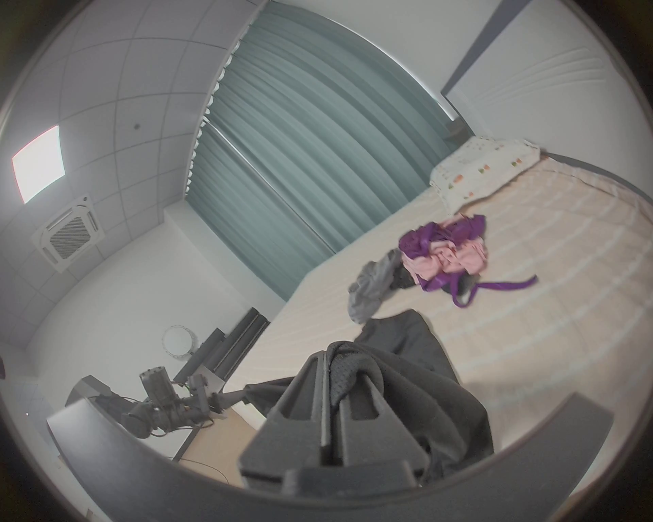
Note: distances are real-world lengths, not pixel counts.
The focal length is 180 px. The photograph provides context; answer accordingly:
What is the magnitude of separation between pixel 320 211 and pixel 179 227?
2.530 meters

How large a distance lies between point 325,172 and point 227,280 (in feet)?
7.511

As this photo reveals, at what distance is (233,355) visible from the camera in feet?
7.313

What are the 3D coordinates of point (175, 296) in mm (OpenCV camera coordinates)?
(-2420, 561, 2264)

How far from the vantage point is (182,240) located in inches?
100.06

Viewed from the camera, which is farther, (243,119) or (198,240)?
(198,240)

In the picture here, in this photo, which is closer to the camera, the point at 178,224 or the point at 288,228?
the point at 288,228

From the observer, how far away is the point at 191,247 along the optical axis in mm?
2538

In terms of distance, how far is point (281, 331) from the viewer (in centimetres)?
111.2

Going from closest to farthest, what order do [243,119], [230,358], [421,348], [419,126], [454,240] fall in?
1. [421,348]
2. [454,240]
3. [419,126]
4. [243,119]
5. [230,358]

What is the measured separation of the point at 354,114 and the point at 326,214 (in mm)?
1002

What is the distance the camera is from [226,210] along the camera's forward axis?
7.911ft

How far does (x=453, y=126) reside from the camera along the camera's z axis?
0.923 metres

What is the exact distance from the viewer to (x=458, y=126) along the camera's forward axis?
2.736ft

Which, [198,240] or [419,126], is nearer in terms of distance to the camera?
[419,126]

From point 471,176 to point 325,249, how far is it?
67.60 inches

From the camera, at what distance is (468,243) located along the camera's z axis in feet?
1.223

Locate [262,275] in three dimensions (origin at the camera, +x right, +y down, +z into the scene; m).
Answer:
(-1.110, 0.242, 2.970)

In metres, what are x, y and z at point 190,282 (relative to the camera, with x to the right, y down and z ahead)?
(-2.264, 0.352, 2.499)

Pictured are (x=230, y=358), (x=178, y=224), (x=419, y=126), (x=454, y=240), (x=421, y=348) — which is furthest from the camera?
(x=178, y=224)

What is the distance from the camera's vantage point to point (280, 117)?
4.612 ft

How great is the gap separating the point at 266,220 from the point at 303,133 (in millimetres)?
1171

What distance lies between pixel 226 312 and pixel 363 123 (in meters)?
3.177
